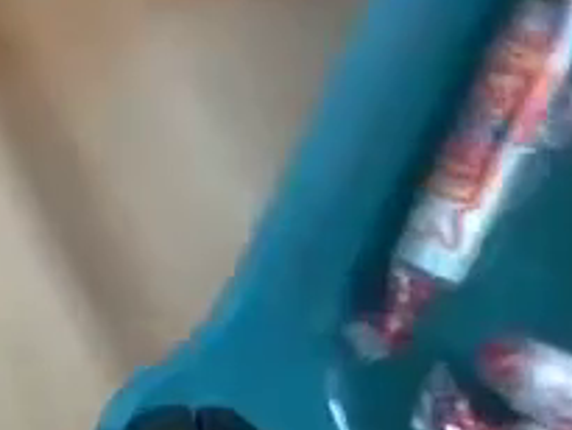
Find the depth of the spot at pixel (x=523, y=291). Give it in inches. Answer in JSON.
=> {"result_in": 6.3}
Let me know the depth of the spot at pixel (x=467, y=224). Give it in inches. Answer in JSON.
=> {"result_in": 6.3}
Between the spot at pixel (x=96, y=113) and the spot at pixel (x=294, y=330), how far is it (inches)? Answer in JSON.
=> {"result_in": 2.3}
Now find how far the spot at pixel (x=79, y=316) is from the spot at pixel (x=417, y=57). Give it in inches. Answer in JSON.
=> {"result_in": 3.2}
Work out how far the spot at pixel (x=79, y=316) is from the camera's viewpoint. Give it in inches. Answer in JSON.
=> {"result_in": 7.1}
How far does the spot at pixel (x=96, y=113) lie from the point of view of this shot (inches)? Answer in JSON.
=> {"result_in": 7.0}
Tell me the distance between the camera and the spot at pixel (x=417, y=57). Give it in inches. Answer in JSON.
=> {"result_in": 6.4}
